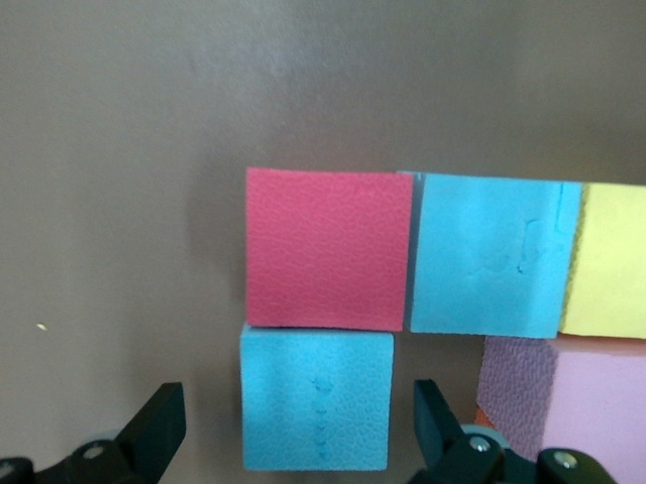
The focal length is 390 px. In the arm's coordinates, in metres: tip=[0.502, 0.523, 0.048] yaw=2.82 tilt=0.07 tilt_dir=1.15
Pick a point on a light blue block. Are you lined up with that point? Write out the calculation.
Light blue block: pixel (316, 398)
Where the gripper would land: (299, 385)
Error right in the image ≈ 0.007 m
Error up in the image ≈ 0.001 m
Image right, in the arm's axes = (cos(yaw), sin(yaw)) = (cos(2.82), sin(2.82)) = (-0.949, 0.316)
Image up, in the arm's axes = (-sin(yaw), cos(yaw)) = (-0.316, -0.949)
Move = error right × image right + error up × image up = 0.007 × (-0.949, 0.316) + 0.001 × (-0.316, -0.949) = (-0.007, 0.001) m
New position = tip + move = (0.502, 0.523) + (-0.007, 0.001) = (0.495, 0.524) m
Length of the move = √((-0.007)² + 0.001²) = 0.007 m
Lined up (within 0.02 m)? 0.007 < 0.02, so yes
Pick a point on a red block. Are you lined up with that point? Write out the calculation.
Red block: pixel (329, 251)
Where the gripper would land: (299, 385)
Error right in the image ≈ 0.013 m
Error up in the image ≈ 0.059 m
Image right, in the arm's axes = (cos(yaw), sin(yaw)) = (cos(2.82), sin(2.82)) = (-0.949, 0.316)
Image up, in the arm's axes = (-sin(yaw), cos(yaw)) = (-0.316, -0.949)
Move = error right × image right + error up × image up = 0.013 × (-0.949, 0.316) + 0.059 × (-0.316, -0.949) = (-0.031, -0.052) m
New position = tip + move = (0.502, 0.523) + (-0.031, -0.052) = (0.471, 0.471) m
Length of the move = √((-0.031)² + (-0.052)²) = 0.061 m
Lined up (within 0.02 m)? 0.061 ≥ 0.02, so no
